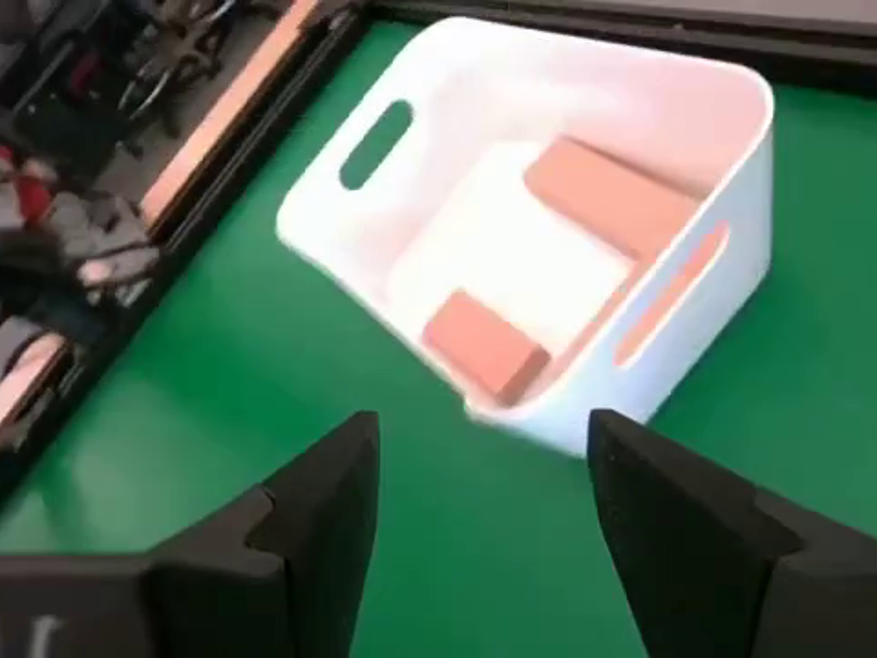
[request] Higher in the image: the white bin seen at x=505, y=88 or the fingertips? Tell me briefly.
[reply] In the image, the white bin seen at x=505, y=88 appears higher than the fingertips.
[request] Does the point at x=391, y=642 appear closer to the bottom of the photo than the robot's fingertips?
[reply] Yes.
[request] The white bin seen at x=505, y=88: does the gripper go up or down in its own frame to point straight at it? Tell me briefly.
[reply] The gripper should go up.
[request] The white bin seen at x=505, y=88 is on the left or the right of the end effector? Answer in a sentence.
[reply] In the photo, the white bin seen at x=505, y=88 is found to the right of the gripper.
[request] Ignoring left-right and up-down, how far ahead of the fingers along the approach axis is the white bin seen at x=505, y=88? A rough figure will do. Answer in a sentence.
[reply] Depth-wise, along the approach, the white bin seen at x=505, y=88 lies in front of the fingers by 24 cm.
